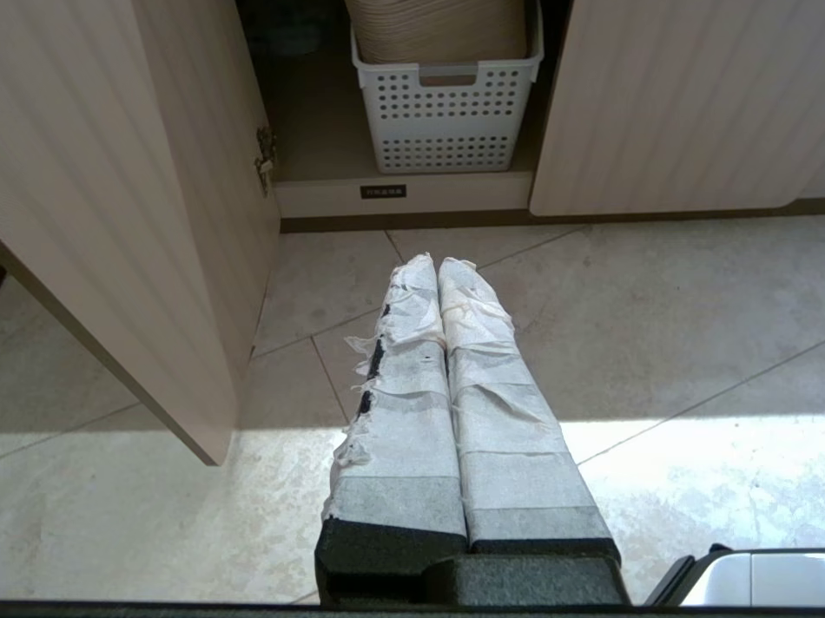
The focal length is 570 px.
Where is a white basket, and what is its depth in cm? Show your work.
Location: (444, 128)
Endpoints: (366, 110), (532, 82)
Apparent size = √((532 − 366)² + (110 − 82)²) = 168 px
True size ≈ 23.9 cm
Depth = focal length × true size ÷ apparent size = 570 × 23.9 ÷ 168 = 81.1 cm
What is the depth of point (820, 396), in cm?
76.2
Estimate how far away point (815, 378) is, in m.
0.778
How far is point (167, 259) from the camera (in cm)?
55.9
